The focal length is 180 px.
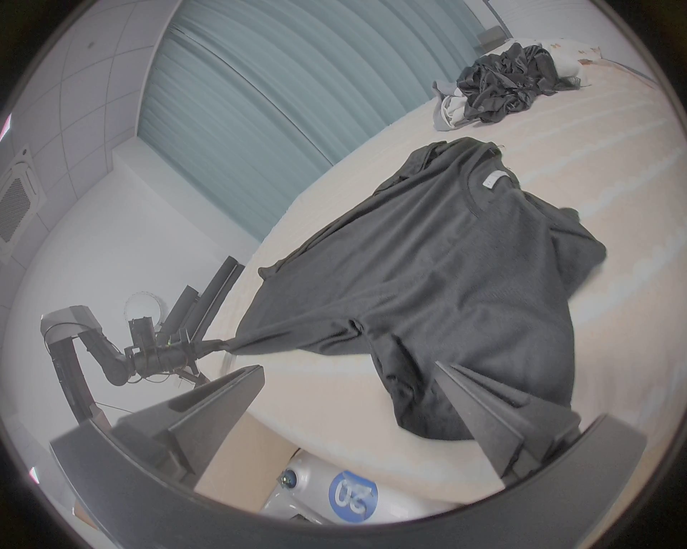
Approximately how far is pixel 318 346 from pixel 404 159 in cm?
44.8

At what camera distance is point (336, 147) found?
1.44 meters

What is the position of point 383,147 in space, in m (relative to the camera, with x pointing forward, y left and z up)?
(0.618, -0.155, 0.487)

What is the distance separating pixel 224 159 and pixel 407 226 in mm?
2372

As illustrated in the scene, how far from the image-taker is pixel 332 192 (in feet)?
2.19

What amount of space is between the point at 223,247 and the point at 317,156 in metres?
1.71

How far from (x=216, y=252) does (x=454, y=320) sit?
9.220 ft

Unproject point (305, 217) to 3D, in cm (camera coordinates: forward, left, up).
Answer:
(71.2, 15.1, 22.6)

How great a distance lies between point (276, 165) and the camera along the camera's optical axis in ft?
5.48

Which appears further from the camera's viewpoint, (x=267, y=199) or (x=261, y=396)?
(x=267, y=199)

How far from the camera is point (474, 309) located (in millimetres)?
114

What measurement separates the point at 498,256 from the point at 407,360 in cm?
11.1

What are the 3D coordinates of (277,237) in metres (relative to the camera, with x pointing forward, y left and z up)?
(0.888, 0.325, 0.185)

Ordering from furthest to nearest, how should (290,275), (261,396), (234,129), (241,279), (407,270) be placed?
(234,129)
(241,279)
(290,275)
(261,396)
(407,270)

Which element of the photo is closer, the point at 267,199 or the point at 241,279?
the point at 241,279

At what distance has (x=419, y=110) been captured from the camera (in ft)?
2.34

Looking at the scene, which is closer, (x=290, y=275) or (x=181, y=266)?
(x=290, y=275)

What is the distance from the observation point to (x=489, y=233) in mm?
140

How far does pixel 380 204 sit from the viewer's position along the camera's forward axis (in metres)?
0.31

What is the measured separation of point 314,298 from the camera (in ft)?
0.91

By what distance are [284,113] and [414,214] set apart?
176.9 cm

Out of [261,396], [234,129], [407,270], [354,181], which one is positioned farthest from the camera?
[234,129]

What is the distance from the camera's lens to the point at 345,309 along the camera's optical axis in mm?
212
